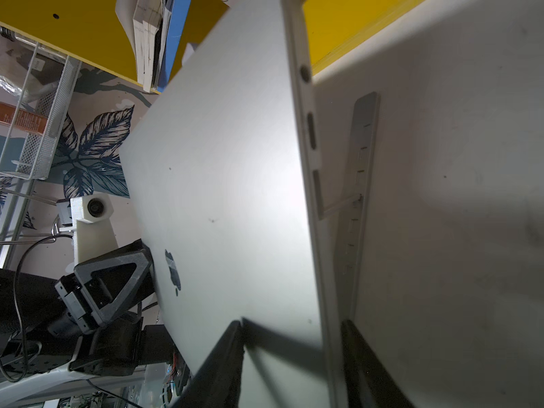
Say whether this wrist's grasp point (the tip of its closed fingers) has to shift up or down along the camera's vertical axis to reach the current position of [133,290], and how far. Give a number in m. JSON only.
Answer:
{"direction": "down", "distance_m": 0.039}

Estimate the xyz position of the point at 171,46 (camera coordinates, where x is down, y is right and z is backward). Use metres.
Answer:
(-0.165, -0.112, -0.267)

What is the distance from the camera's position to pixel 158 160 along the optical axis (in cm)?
14.9

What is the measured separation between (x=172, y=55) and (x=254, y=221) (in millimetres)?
292

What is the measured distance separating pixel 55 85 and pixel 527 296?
805 mm

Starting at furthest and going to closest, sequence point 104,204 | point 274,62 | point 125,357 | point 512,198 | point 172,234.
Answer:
point 125,357 → point 104,204 → point 172,234 → point 512,198 → point 274,62

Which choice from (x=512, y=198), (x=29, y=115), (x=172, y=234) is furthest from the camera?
(x=29, y=115)

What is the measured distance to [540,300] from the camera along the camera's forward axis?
3.21 inches

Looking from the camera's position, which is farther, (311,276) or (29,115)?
(29,115)

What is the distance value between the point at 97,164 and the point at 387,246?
0.788 m

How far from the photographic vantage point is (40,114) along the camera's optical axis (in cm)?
54.6

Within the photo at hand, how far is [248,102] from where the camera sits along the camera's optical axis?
6.5cm

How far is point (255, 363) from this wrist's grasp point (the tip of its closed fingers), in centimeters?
2.0

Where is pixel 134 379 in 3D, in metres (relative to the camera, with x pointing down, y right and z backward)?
(0.282, -0.235, -0.418)

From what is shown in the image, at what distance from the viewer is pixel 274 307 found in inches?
3.03

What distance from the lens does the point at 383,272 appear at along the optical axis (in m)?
0.140

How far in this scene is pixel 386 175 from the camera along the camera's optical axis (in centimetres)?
15.1

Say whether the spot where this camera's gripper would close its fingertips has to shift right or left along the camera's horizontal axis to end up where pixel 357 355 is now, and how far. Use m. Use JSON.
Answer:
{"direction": "right", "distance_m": 0.019}

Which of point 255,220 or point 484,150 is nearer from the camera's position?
point 255,220

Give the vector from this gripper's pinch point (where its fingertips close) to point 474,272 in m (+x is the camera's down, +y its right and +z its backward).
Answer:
(-0.019, 0.087, -0.005)

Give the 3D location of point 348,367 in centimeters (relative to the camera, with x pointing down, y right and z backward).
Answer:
(5.1, 2.6, -7.5)

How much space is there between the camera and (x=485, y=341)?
0.307 feet

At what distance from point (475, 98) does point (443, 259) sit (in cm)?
8.2

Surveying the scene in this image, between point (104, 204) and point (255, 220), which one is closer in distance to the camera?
point (255, 220)

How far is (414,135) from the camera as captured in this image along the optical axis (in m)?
0.139

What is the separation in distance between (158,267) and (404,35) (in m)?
0.281

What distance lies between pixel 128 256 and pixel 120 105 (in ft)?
1.986
